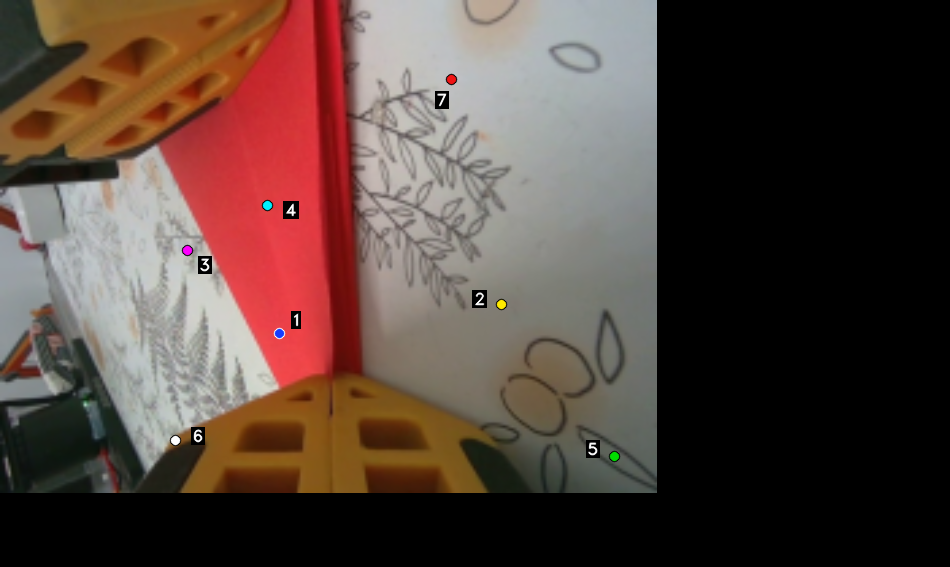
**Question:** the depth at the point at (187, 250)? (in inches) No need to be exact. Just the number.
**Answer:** 6

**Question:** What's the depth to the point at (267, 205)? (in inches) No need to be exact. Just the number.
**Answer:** 4

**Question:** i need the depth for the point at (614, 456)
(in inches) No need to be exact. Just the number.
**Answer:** 2

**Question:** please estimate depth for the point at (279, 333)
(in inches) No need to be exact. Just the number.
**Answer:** 4

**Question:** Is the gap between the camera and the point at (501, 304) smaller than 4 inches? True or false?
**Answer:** true

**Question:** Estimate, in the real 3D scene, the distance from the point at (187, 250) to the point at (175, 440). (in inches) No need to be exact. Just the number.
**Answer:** 4

